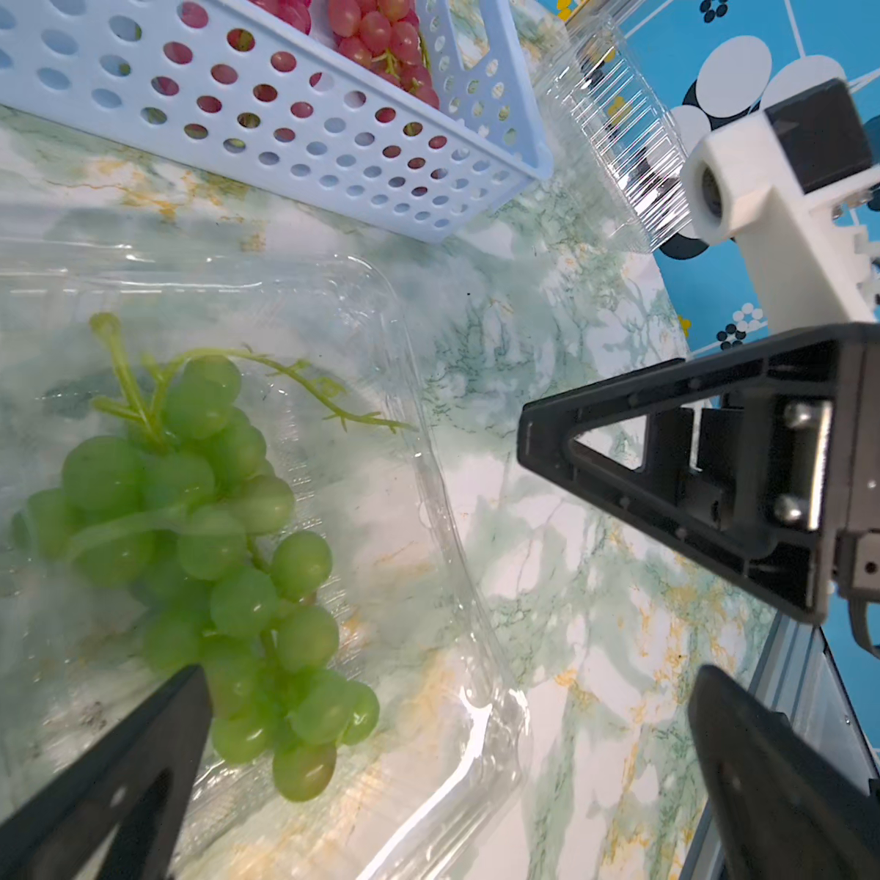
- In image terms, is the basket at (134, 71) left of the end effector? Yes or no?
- yes
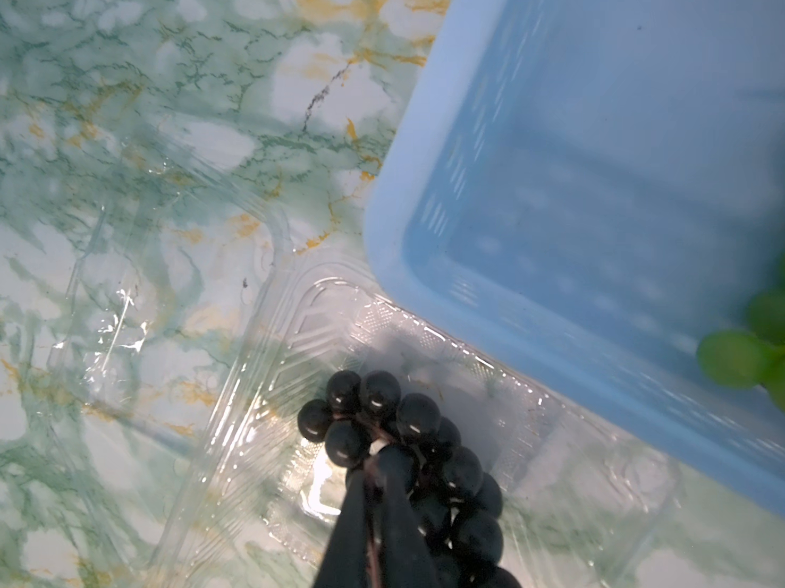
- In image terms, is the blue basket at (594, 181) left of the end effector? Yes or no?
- no
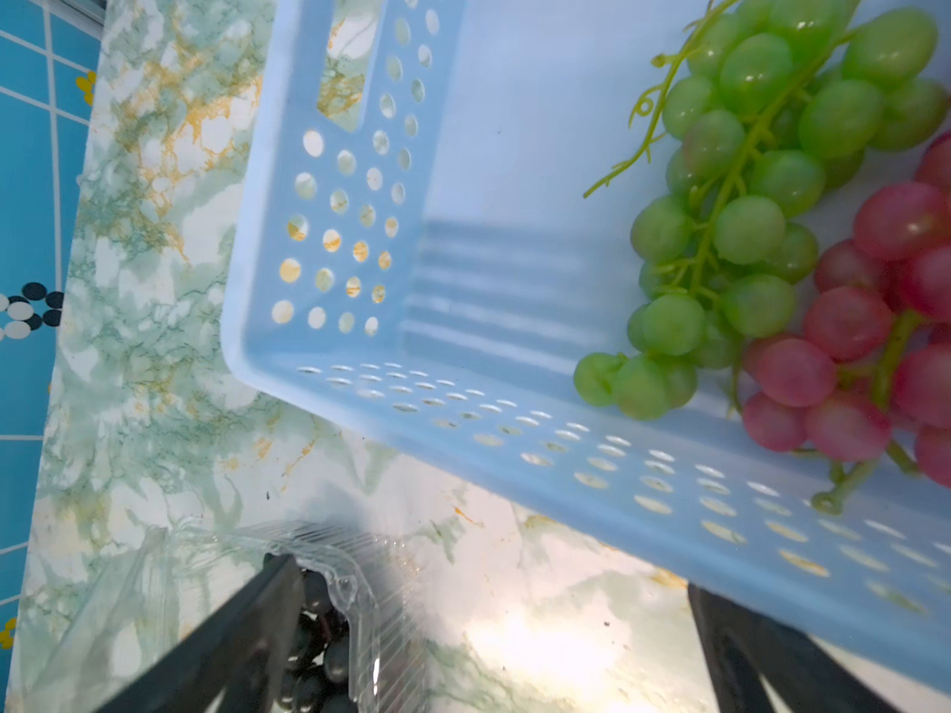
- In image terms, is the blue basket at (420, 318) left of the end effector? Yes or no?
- yes
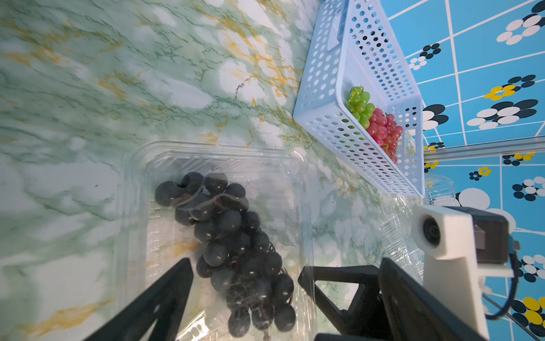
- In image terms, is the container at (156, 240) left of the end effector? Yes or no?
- yes
